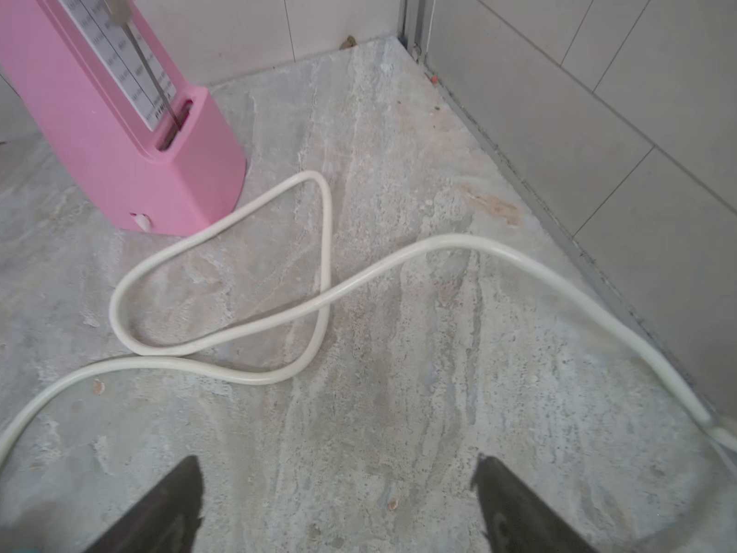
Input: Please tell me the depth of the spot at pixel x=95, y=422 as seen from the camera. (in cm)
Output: 18.0 cm
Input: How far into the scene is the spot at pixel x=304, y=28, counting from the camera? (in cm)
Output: 38.3 cm
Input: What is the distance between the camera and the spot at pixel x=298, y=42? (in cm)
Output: 39.1 cm
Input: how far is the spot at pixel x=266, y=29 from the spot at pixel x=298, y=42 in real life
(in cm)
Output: 3.9 cm
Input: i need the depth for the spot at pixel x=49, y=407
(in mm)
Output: 183 mm
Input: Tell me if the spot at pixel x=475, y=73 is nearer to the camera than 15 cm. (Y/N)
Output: N
